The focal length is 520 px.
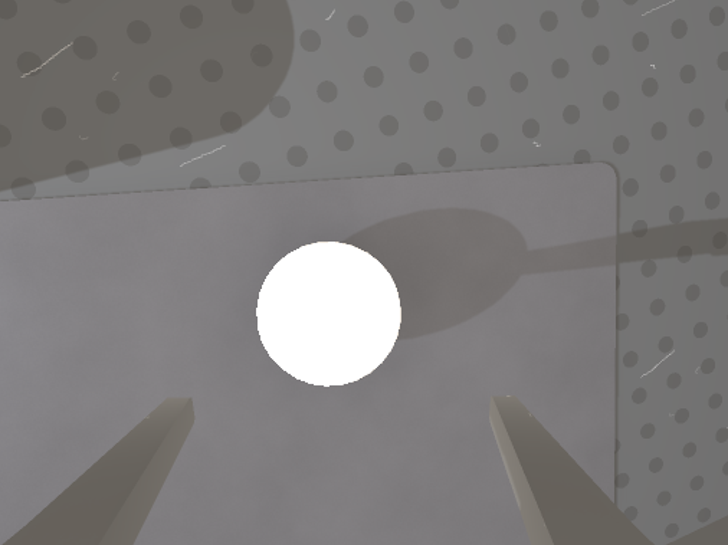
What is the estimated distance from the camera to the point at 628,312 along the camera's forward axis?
26.6cm

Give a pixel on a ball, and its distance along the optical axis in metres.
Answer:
(328, 314), 0.179 metres

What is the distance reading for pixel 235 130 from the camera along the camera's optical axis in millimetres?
221

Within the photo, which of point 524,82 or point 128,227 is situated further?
point 524,82

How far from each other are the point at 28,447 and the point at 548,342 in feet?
0.791

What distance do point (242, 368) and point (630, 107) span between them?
0.727 feet

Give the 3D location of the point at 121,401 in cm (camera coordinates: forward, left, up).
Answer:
(22.5, 10.5, -5.6)

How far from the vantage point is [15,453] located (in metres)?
0.219

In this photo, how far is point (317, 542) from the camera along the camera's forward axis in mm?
249

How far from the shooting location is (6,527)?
0.223 metres

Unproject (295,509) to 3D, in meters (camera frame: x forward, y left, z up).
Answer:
(0.245, 0.032, -0.113)

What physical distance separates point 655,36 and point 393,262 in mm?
166

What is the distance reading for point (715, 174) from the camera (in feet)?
0.870

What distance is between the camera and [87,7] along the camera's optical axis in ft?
0.675

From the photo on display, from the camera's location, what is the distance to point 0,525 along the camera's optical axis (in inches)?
8.74

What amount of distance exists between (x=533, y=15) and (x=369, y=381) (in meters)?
0.184

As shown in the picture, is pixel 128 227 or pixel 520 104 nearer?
pixel 128 227
